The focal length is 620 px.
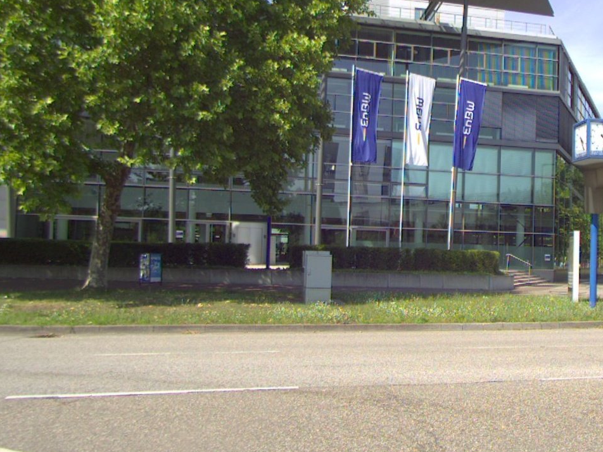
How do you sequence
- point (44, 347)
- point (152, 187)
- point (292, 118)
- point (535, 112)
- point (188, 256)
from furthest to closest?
point (152, 187) > point (535, 112) > point (188, 256) > point (292, 118) > point (44, 347)

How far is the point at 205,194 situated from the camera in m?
47.5

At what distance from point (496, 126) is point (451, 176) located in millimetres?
9293

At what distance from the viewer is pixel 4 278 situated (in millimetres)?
24303

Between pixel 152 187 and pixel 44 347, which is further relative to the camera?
pixel 152 187

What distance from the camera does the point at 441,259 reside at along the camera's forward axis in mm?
29338

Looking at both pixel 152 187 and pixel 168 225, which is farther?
pixel 152 187

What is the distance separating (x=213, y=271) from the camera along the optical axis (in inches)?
1095

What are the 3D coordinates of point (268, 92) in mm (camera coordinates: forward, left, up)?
(16475, 792, 3285)

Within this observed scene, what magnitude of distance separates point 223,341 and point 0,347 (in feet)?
10.4

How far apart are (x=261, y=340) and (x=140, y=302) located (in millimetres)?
5946

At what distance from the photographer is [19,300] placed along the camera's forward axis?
16.6 meters

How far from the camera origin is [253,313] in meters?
13.6

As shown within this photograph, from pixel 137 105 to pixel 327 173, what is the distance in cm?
2540

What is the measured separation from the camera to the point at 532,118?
42.5 meters

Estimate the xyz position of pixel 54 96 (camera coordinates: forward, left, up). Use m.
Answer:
(16.64, 5.92, 3.04)

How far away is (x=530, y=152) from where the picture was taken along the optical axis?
42317 millimetres

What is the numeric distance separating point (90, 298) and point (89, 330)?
454cm

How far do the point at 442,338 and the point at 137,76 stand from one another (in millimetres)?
9857

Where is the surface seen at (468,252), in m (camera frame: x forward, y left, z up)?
(29.66, -8.19, -1.24)

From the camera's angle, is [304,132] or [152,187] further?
[152,187]

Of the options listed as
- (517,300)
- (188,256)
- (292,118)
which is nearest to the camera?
(517,300)

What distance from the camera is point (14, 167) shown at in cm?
1558
